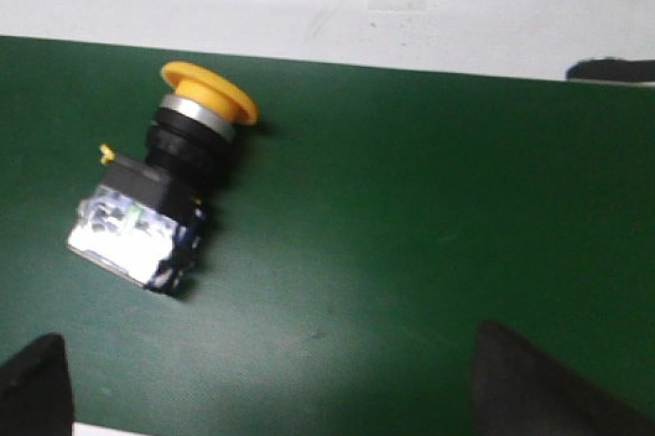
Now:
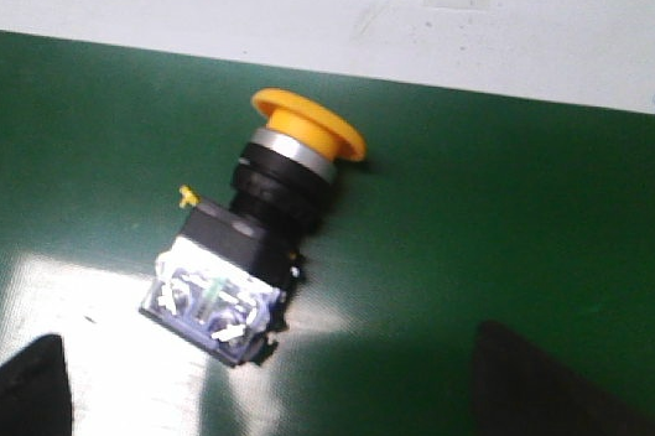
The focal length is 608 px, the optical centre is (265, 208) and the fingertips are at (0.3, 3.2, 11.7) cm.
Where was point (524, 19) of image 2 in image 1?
[456, 18]
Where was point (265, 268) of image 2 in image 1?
[171, 207]
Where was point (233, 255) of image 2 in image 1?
[143, 198]
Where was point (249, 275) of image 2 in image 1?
[157, 213]
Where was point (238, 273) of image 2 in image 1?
[148, 212]
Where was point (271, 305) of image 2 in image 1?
[174, 236]
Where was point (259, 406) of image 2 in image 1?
[174, 330]
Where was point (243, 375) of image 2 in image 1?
[160, 305]
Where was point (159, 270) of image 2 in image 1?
[82, 213]
